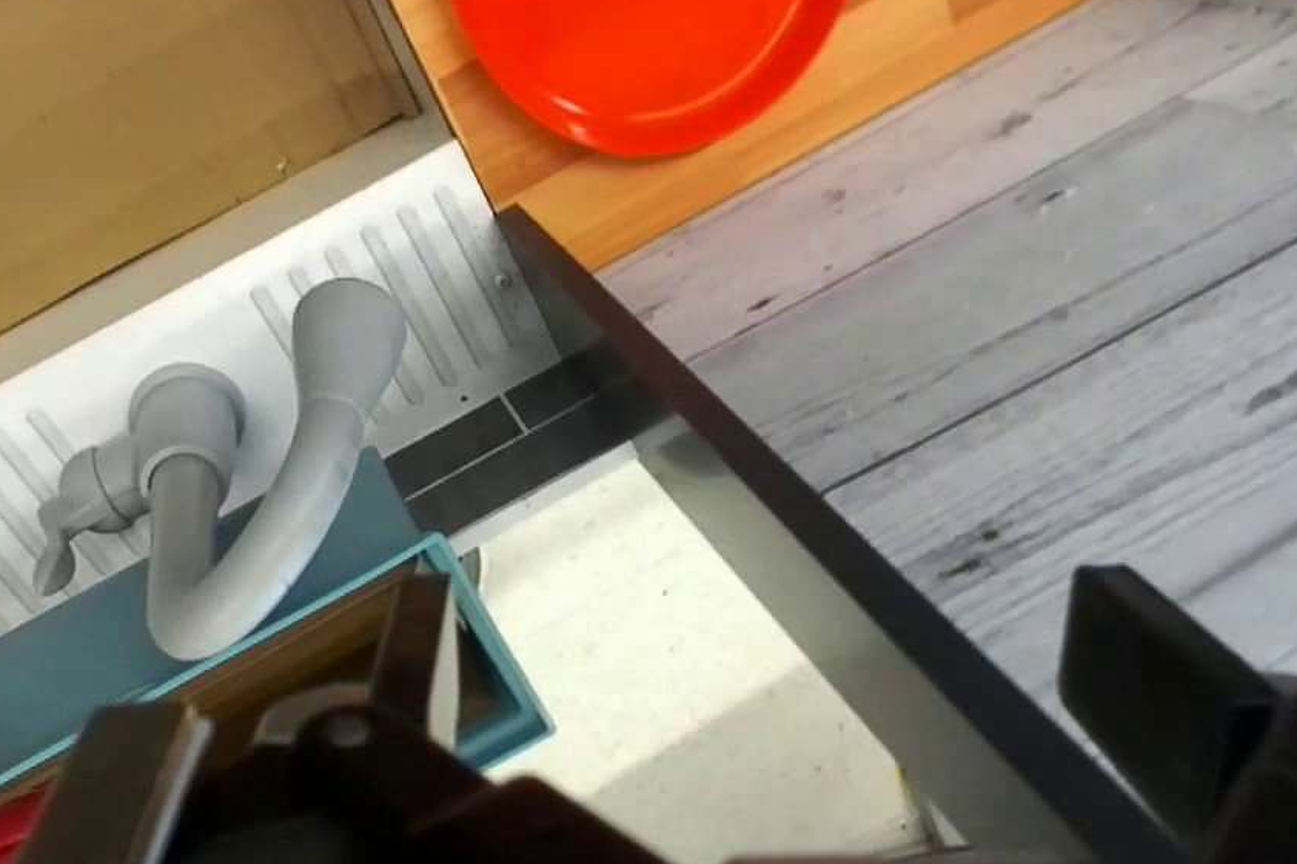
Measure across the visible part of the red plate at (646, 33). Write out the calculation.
Physical size ≈ 14.7 cm
Opposite edges: (472, 43), (821, 43)
Apparent size = 821 - 472 = 349 px
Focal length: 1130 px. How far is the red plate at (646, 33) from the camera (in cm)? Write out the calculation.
Depth = focal length · physical size / apparent size = 1130 · 14.7 / 349 = 47.6 cm
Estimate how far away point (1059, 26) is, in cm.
50.5
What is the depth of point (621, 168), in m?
0.492
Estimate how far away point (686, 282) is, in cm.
46.6
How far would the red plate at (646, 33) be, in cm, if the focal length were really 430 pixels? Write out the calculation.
Depth = focal length · physical size / apparent size = 430 · 14.7 / 349 = 18.1 cm
